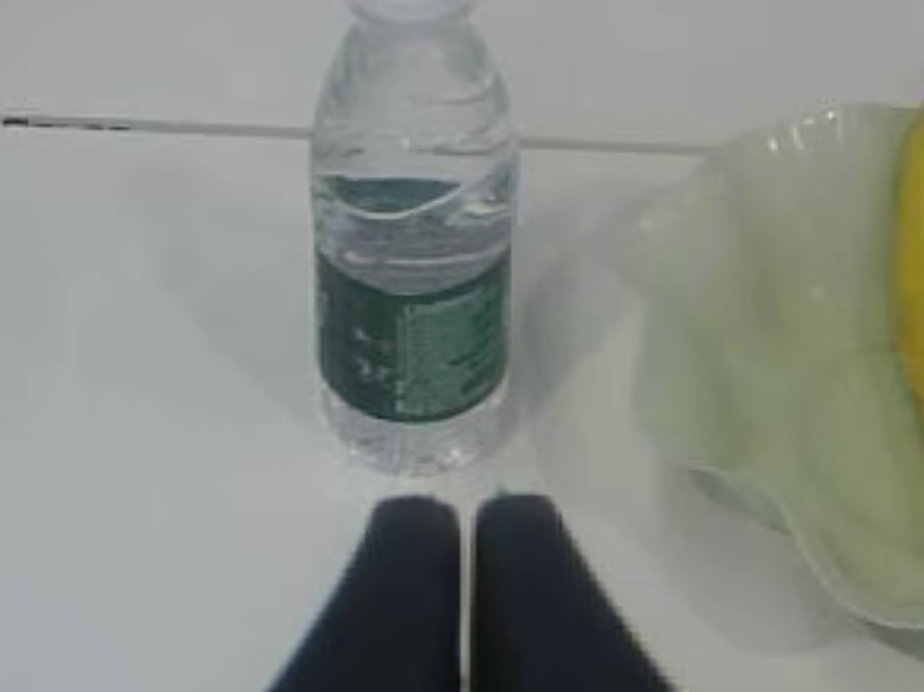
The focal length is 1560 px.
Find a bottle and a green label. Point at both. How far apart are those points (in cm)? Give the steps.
Bottle: at (417, 157), depth ≈ 40.6 cm
Green label: at (417, 360), depth ≈ 43.9 cm
Difference across the image ≈ 5.6 cm
Depth difference = 43.9 − 40.6 = 3.3 cm
Total distance = √(difference across the image² + depth difference²) = √(5.6² + 3.3²) = 6.5 cm
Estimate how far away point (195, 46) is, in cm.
66.0
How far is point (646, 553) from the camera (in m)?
0.456
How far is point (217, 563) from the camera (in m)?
0.454
